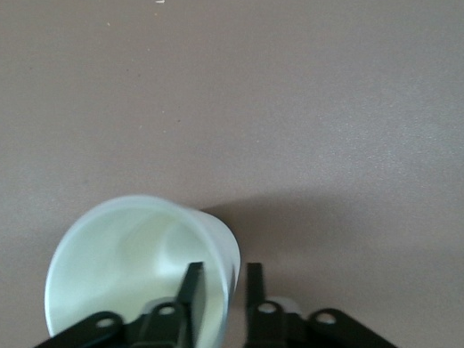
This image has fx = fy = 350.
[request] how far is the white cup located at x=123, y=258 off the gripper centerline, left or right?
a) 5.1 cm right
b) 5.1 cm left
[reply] b)
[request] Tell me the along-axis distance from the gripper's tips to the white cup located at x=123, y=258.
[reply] 1.0 cm
